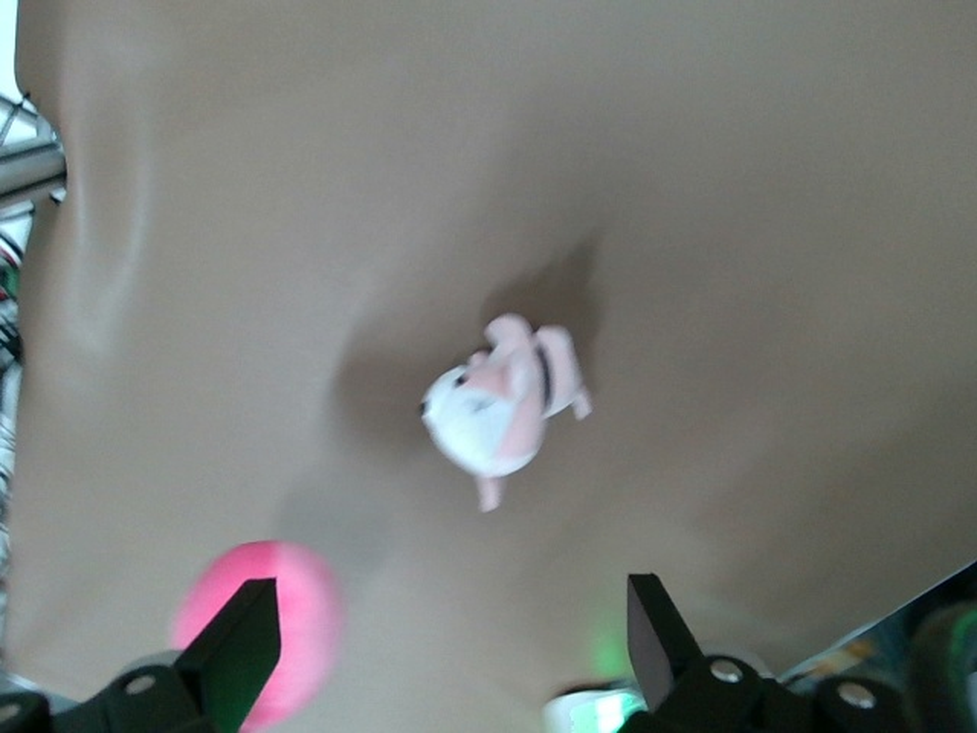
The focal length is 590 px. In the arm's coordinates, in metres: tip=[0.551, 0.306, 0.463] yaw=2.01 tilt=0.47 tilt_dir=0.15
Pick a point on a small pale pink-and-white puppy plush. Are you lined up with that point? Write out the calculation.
Small pale pink-and-white puppy plush: pixel (486, 408)
Going straight down, the gripper lands at: (545, 168)
Error right in the picture ~ -0.035 m
Error up in the picture ~ -0.169 m
Picture right, in the arm's axes = (cos(yaw), sin(yaw)) = (cos(2.01), sin(2.01)) = (-0.425, 0.905)
Picture up, in the arm's axes = (-sin(yaw), cos(yaw)) = (-0.905, -0.425)
Move = error right * picture right + error up * picture up = -0.035 * (-0.425, 0.905) + (-0.169) * (-0.905, -0.425) = (0.168, 0.040) m
Goal = tip + move = (0.551, 0.306) + (0.168, 0.040) = (0.719, 0.346) m
Length of the move = sqrt(0.168**2 + 0.040**2) = 0.173 m
Lined up (within 0.02 m)? 0.173 >= 0.02, so no
